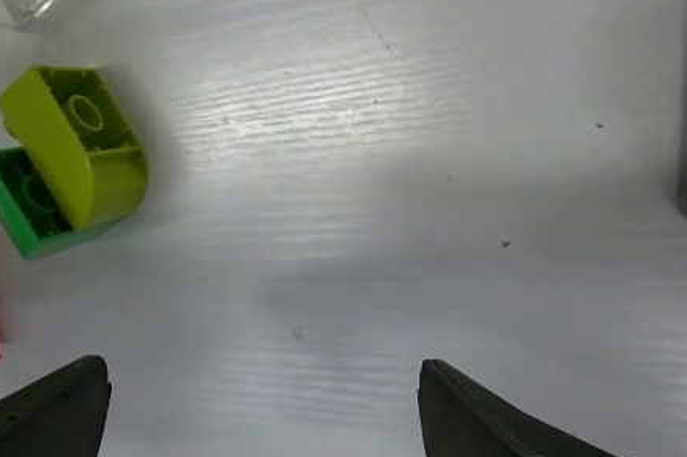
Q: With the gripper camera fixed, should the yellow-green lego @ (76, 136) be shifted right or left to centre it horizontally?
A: right
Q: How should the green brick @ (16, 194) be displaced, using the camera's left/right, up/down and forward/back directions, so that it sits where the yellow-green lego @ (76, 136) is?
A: 20 mm to the right, then 17 mm up, then 4 mm back
